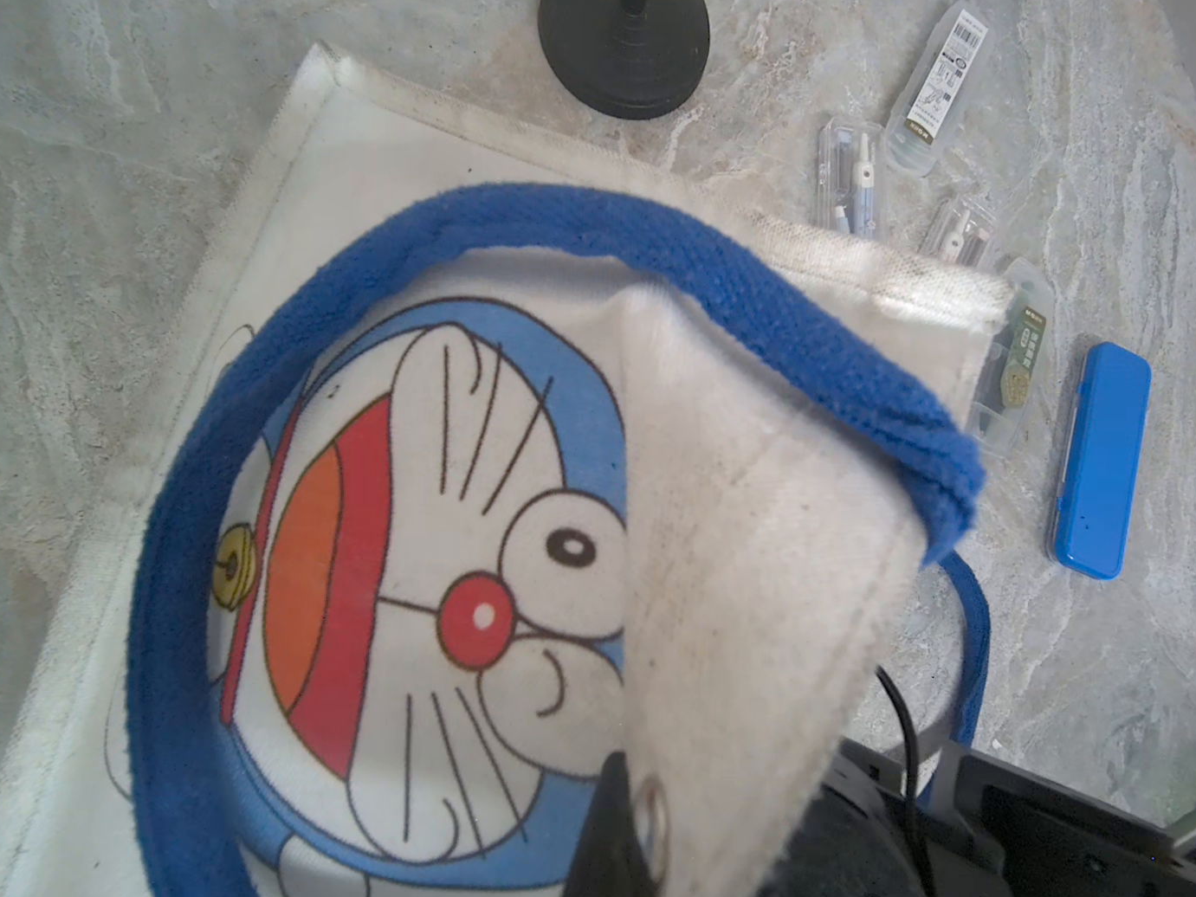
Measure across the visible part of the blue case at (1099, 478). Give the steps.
Actual size: about 16.0 cm
Opposite edges: (1084, 573), (1120, 346)
Size in the image = sqrt((1120 - 1084)^2 + (573 - 346)^2) = 230 px
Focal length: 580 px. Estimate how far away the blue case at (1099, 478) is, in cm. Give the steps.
Distance = focal length * actual size / size in the image = 580 * 16.0 / 230 = 40.3 cm
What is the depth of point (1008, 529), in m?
0.406
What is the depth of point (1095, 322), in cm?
44.4
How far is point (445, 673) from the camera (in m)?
0.125
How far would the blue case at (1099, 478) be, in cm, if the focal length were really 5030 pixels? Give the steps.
Distance = focal length * actual size / size in the image = 5030 * 16.0 / 230 = 349.9 cm
